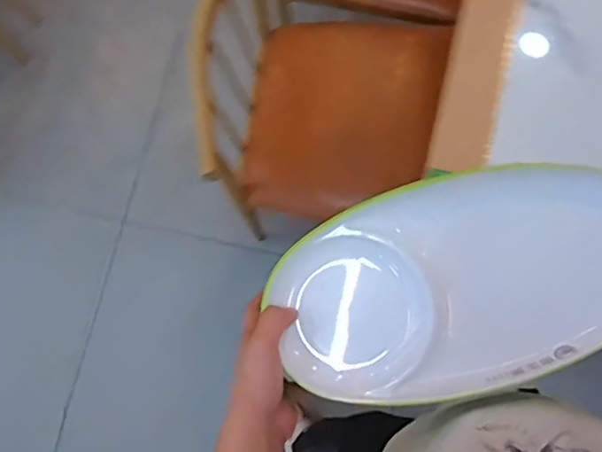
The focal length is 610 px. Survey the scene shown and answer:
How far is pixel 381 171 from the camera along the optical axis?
4.223 ft

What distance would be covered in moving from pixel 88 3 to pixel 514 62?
4.741ft

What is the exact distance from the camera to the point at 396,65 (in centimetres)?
129.8

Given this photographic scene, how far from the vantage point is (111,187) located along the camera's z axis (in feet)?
5.629

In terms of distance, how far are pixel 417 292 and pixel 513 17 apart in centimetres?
58.9

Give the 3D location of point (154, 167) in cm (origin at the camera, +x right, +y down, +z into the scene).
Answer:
(-40.6, -16.3, 168.6)

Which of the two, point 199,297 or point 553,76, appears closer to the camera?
point 553,76

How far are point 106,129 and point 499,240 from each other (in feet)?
4.374

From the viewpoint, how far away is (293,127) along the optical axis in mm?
1257

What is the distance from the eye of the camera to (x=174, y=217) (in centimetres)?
172.1

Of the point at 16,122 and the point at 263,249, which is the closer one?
the point at 263,249

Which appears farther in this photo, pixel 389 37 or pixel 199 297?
pixel 199 297

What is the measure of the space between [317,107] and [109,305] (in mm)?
958

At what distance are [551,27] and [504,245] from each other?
20.87 inches

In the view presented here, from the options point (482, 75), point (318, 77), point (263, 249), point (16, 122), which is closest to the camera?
point (482, 75)

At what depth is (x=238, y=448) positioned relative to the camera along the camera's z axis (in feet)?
1.655

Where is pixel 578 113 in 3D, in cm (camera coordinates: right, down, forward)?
(45.9, -18.5, 99.4)

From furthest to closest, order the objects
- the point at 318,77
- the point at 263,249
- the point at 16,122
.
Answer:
1. the point at 16,122
2. the point at 263,249
3. the point at 318,77

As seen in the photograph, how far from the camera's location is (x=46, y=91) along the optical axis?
1874 millimetres

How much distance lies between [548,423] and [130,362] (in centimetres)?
160.3

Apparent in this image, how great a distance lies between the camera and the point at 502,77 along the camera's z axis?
37.41 inches

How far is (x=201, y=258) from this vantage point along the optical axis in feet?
5.741

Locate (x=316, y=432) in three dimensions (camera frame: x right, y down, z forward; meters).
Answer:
(0.021, 0.278, 0.814)
